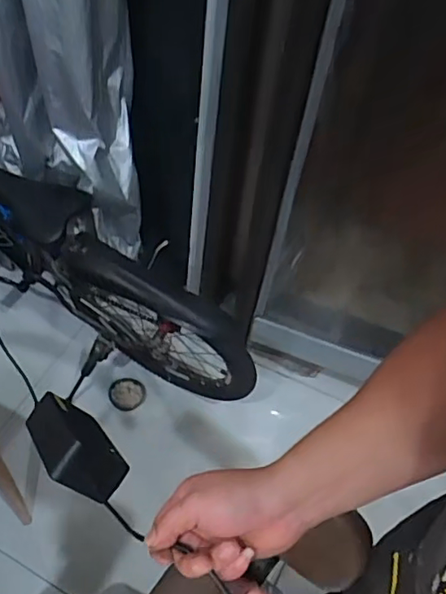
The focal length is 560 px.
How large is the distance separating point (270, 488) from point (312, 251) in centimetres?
140.1

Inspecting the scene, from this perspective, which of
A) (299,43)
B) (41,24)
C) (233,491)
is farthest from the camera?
(299,43)

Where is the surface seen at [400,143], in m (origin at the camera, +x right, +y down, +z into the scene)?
(0.464, -0.396, 1.755)

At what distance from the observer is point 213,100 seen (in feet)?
4.73

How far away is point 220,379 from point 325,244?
592 millimetres

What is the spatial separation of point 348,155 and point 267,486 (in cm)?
138.6

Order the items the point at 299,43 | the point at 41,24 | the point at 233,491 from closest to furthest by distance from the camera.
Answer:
the point at 233,491 → the point at 41,24 → the point at 299,43

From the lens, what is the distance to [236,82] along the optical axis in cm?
143.8

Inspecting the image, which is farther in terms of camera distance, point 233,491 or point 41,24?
point 41,24

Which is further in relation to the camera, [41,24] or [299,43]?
[299,43]

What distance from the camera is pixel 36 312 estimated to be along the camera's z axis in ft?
5.71

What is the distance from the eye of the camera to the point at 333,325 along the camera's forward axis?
1926 millimetres

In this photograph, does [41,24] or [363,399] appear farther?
[41,24]

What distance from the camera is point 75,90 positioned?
101.8cm

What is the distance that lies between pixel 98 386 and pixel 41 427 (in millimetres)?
849

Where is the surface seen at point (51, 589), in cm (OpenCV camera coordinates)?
(-40.4, 69.7, 119.6)

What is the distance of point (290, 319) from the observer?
183.7 centimetres

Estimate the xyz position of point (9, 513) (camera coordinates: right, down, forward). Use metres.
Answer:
(-0.509, 0.517, 1.217)

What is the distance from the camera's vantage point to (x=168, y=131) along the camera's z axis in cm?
148.3

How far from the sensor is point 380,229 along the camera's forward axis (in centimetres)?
189.9

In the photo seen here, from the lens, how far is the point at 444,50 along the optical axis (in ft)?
5.32

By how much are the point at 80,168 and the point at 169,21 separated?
42.3cm

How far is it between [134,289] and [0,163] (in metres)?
0.48
